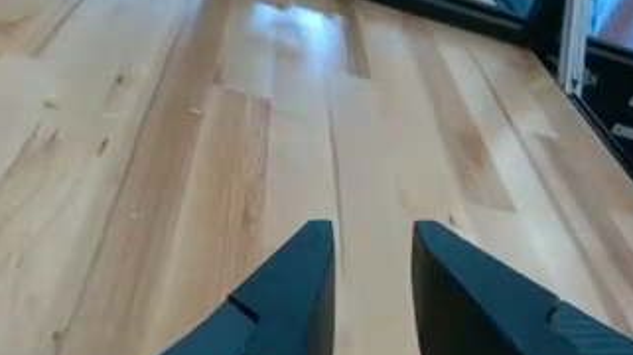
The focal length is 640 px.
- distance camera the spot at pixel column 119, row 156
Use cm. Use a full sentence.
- From the lens, the spot at pixel column 119, row 156 is about 35.6 cm away.
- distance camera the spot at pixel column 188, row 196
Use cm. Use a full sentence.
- From the lens, the spot at pixel column 188, row 196 is about 34.8 cm away.
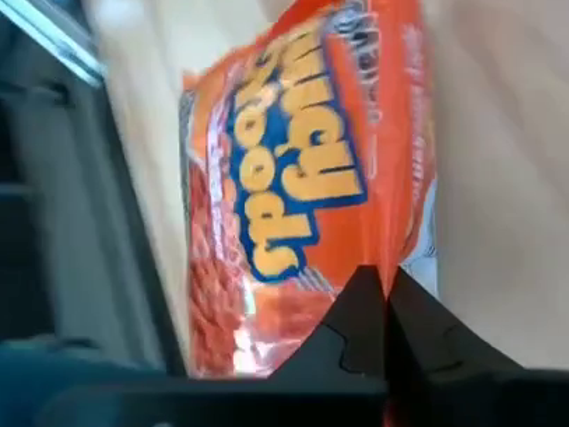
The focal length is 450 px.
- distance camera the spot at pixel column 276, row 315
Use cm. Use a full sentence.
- From the lens, the spot at pixel column 276, row 315 is about 12.4 cm away.
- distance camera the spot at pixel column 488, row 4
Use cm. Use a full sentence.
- From the lens, the spot at pixel column 488, row 4 is about 12.7 cm away.
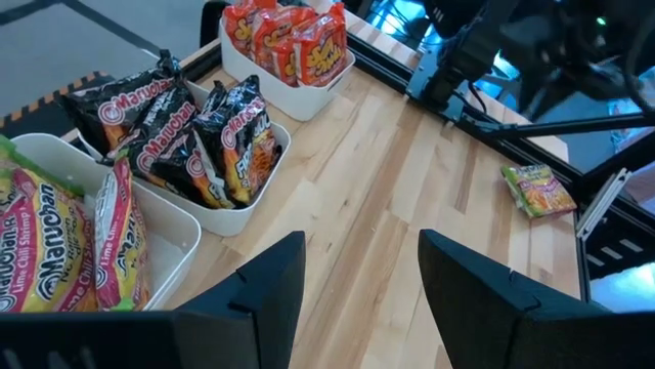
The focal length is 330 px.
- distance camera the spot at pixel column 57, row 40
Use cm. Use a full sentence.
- From the lens, the spot at pixel column 57, row 40 is about 147.0 cm away.
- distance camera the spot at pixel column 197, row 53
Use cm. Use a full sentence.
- From the lens, the spot at pixel column 197, row 53 is about 53.6 cm away.
